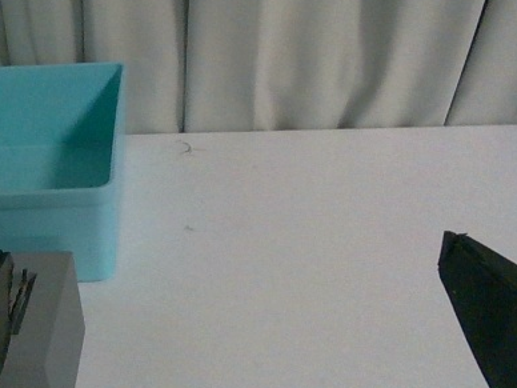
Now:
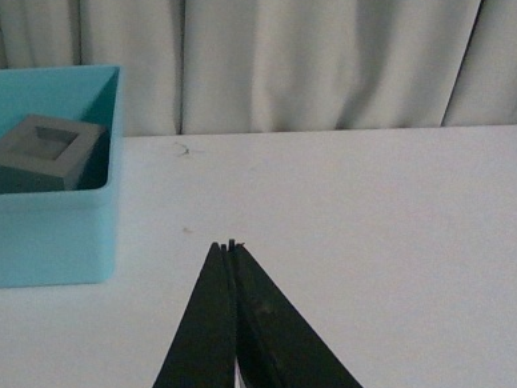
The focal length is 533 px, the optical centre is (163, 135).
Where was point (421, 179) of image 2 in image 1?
[424, 178]
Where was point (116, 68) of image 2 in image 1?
[119, 66]
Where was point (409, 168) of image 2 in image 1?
[412, 168]
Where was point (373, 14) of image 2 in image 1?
[377, 12]
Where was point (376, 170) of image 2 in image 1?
[379, 169]
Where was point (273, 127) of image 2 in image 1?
[276, 125]
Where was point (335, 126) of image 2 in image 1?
[337, 124]
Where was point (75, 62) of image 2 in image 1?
[77, 59]
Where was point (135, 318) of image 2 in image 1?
[137, 316]
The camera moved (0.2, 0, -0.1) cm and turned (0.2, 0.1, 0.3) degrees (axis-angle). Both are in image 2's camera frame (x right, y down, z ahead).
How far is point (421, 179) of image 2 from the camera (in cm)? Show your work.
Match in image 1: (424, 178)
Lens distortion: small
With the camera's turn undone = (424, 178) rotated by (-0.2, -0.1, -0.3) degrees = (423, 178)
Shift in x = 423 - 421 = 2 px, too small to triangulate
Depth ~ 55.5 cm
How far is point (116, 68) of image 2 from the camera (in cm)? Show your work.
Match in image 1: (119, 66)
Lens distortion: small
With the camera's turn undone = (119, 66) rotated by (-0.2, -0.1, -0.3) degrees = (118, 68)
Shift in x = 118 - 116 = 2 px, too small to triangulate
Depth ~ 57.5 cm
